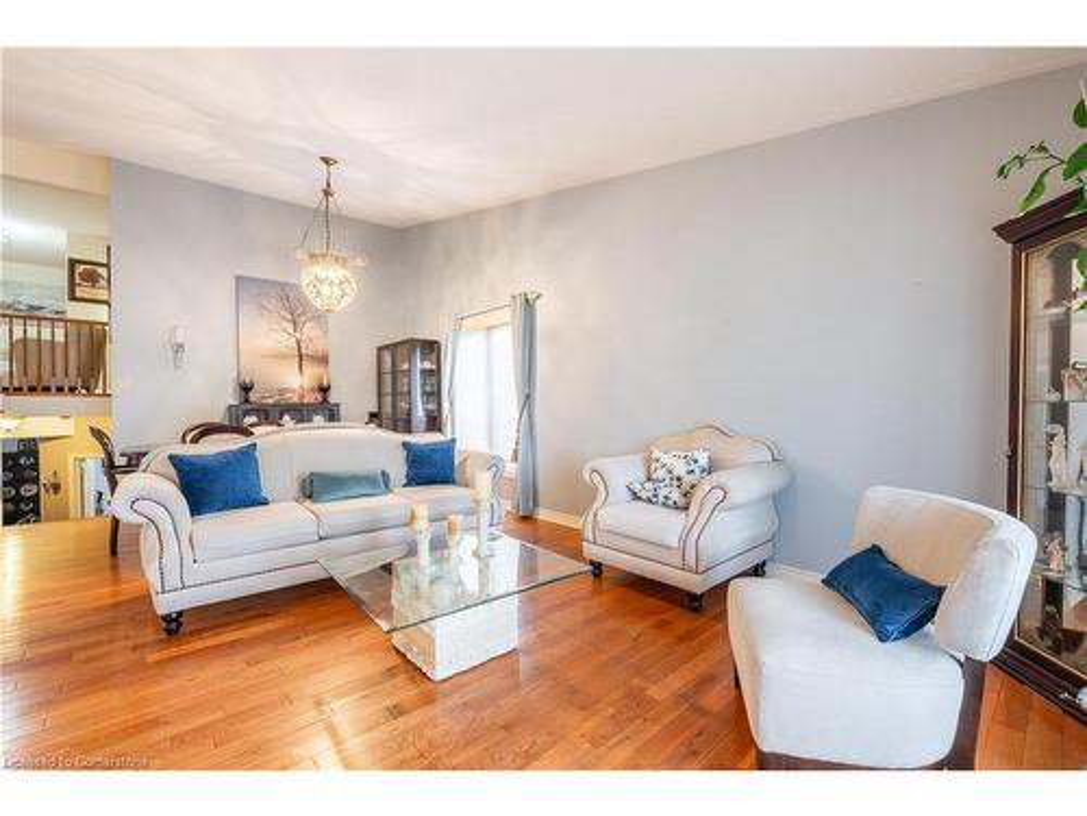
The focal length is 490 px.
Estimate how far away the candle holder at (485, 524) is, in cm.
249.6
